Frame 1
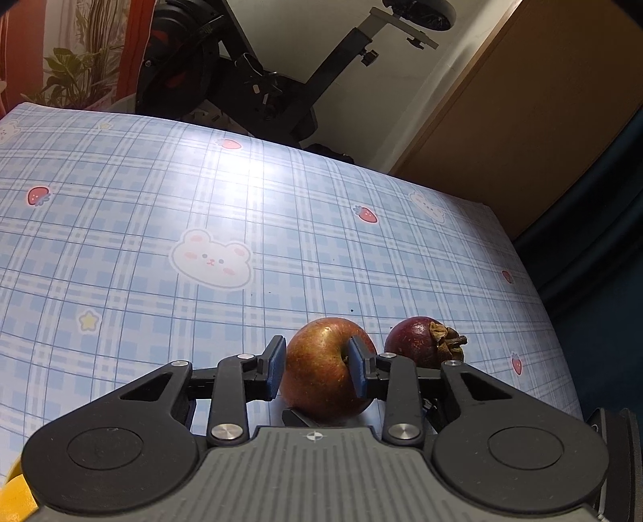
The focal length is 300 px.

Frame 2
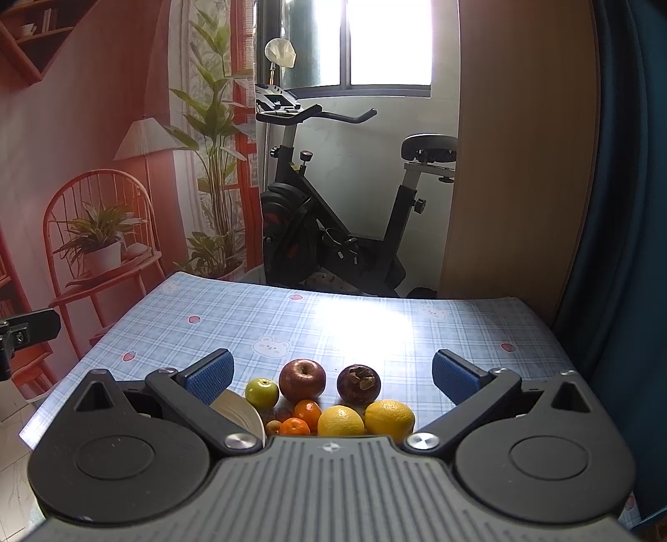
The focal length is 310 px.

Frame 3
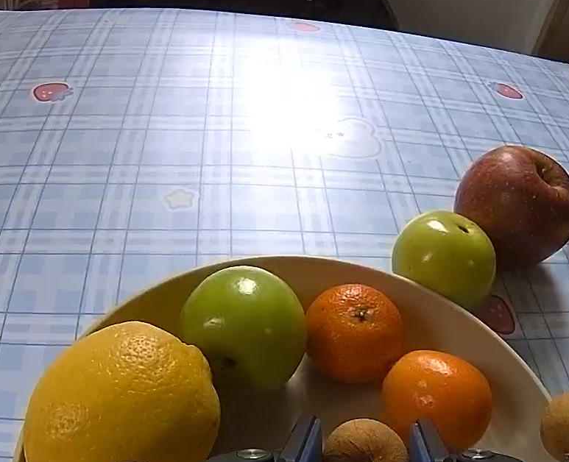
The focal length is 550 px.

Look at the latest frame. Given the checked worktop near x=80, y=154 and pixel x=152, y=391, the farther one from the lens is the checked worktop near x=80, y=154.
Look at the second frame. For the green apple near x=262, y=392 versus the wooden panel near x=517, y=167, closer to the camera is the green apple.
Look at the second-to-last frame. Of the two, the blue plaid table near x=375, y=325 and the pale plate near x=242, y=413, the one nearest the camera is the pale plate.
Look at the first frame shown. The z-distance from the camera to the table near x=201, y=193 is 0.243m.
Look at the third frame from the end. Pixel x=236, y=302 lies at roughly 0.202m from the camera.
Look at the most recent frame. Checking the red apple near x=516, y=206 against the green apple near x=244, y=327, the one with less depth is the green apple.
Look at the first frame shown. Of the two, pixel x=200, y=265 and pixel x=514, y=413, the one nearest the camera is pixel x=514, y=413.
